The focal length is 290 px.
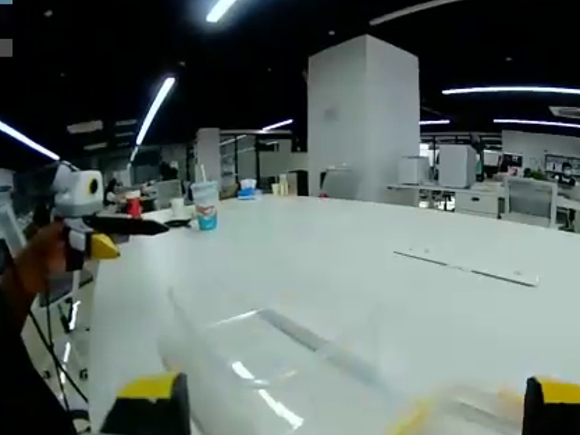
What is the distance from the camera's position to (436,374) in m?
0.21

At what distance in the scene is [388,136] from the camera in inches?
121.41

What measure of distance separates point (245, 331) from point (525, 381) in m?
0.30

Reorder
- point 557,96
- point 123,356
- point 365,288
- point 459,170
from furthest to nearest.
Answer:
point 557,96, point 459,170, point 365,288, point 123,356

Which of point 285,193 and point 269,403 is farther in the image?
point 285,193

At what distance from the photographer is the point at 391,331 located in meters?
0.29

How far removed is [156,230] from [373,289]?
1.160 feet

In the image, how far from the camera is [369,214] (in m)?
1.07

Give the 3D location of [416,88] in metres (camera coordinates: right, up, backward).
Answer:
(1.550, 1.756, -3.336)

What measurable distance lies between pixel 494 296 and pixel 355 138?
293.6 centimetres

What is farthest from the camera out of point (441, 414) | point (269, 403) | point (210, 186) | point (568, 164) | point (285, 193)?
point (568, 164)

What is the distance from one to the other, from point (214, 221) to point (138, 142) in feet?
20.17

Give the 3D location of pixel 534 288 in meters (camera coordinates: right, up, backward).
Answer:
(0.375, -0.102, -0.329)

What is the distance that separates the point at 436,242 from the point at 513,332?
0.41 meters

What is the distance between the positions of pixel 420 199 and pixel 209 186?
2.87 m

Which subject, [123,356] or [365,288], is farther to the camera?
[365,288]

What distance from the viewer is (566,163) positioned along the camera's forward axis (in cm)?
401.6

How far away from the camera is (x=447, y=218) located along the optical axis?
0.91m

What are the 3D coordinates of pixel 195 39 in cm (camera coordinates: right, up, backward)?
(-133.0, 229.0, -315.1)

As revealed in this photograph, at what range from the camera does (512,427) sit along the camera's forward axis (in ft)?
0.40

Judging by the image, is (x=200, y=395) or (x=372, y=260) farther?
(x=372, y=260)

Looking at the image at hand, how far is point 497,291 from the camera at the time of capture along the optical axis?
343 millimetres

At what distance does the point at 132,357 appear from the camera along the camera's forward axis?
274mm
